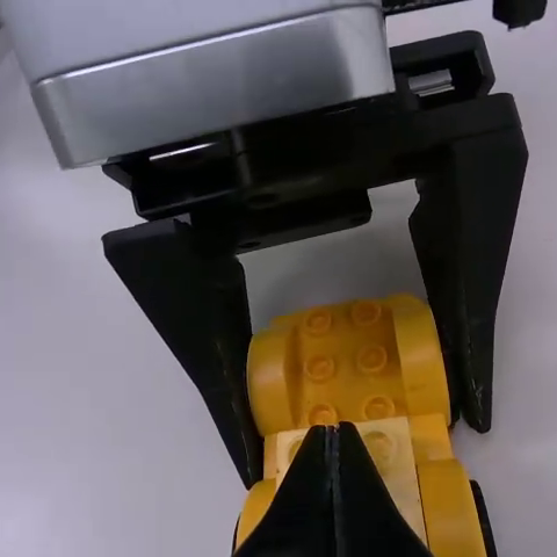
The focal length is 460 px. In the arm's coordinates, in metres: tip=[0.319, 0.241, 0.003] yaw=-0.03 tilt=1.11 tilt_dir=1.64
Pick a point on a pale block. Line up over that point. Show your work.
Pale block: pixel (393, 446)
Where the gripper would land: (364, 497)
Offset right in the image ≈ 0.012 m
Offset up in the image ≈ 0.004 m
Image right, in the arm's axes = (cos(yaw), sin(yaw)) = (cos(-0.03), sin(-0.03)) = (1.000, -0.030)
Image up, in the arm's axes = (-sin(yaw), cos(yaw)) = (0.030, 1.000)
Move = offset right * image right + offset up * image up = 0.012 * (1.000, -0.030) + 0.004 * (0.030, 1.000) = (0.012, 0.004) m
New position = tip + move = (0.319, 0.241) + (0.012, 0.004) = (0.331, 0.245) m
Distance to move = sqrt(0.012^2 + 0.004^2) = 0.013 m
Already lined up (within 0.02 m)? 0.013 < 0.02, so yes
